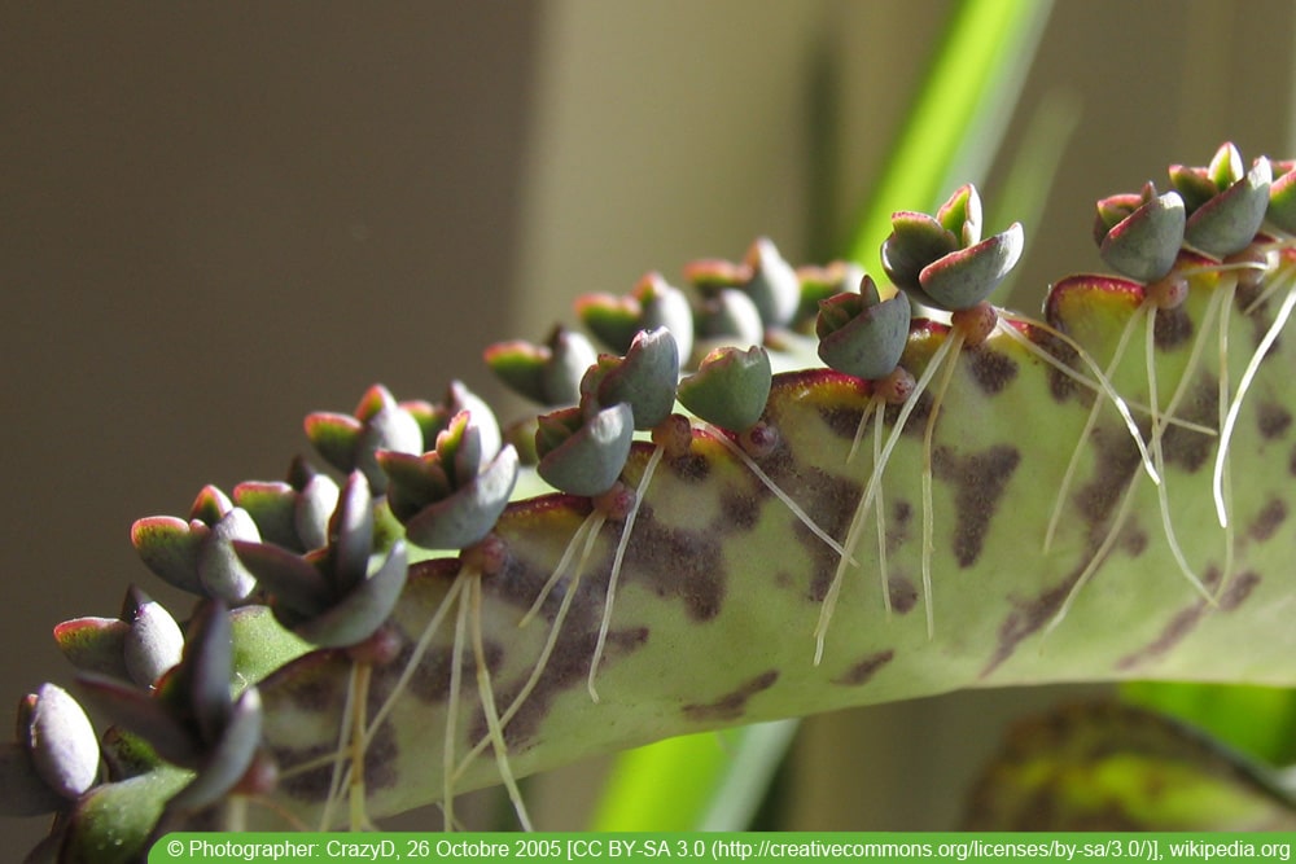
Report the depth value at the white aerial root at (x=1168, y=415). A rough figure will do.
The white aerial root at (x=1168, y=415) sits about 8 cm away.
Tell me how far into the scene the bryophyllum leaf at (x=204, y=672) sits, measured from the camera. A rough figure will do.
Somewhere near 7 cm.
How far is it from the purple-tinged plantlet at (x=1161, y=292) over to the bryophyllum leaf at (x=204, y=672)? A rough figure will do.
Somewhere around 4 cm.
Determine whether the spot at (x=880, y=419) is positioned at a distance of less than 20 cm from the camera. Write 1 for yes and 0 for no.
1
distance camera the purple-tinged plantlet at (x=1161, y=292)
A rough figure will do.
Roughly 8 cm.
